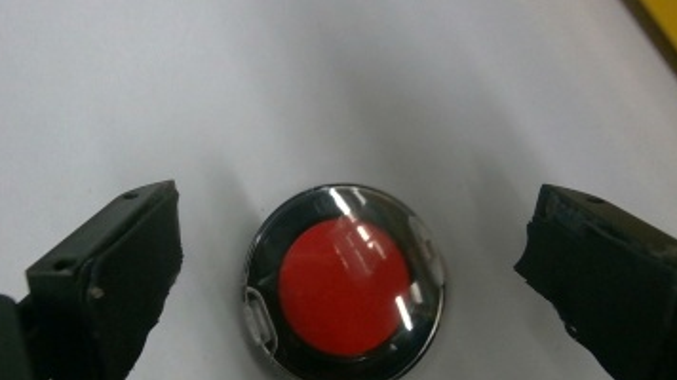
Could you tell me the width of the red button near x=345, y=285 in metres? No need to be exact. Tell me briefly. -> Best guess: 0.04 m.
